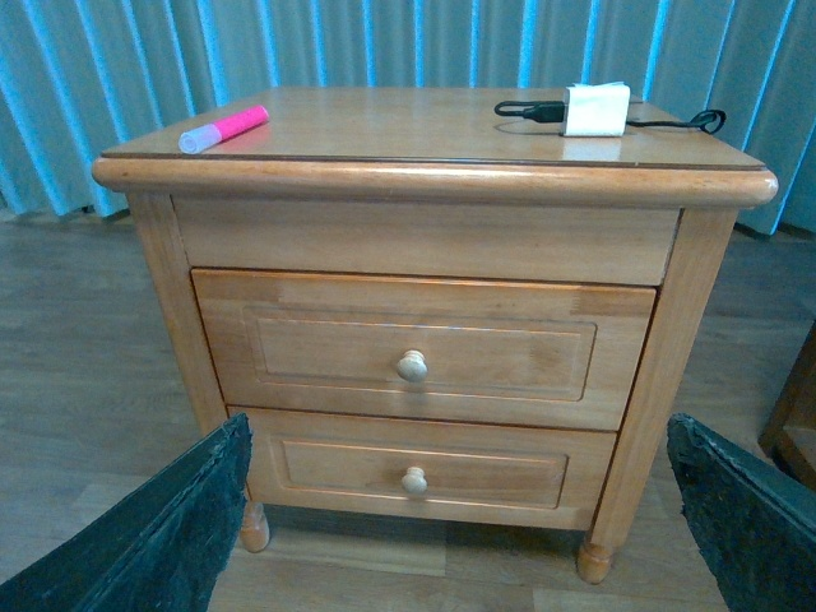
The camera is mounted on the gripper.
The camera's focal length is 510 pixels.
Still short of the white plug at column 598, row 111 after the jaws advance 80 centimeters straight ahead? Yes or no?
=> No.
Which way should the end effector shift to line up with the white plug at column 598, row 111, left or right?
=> Right.
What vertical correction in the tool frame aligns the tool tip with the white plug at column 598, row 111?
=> Up: 0.9 centimeters.
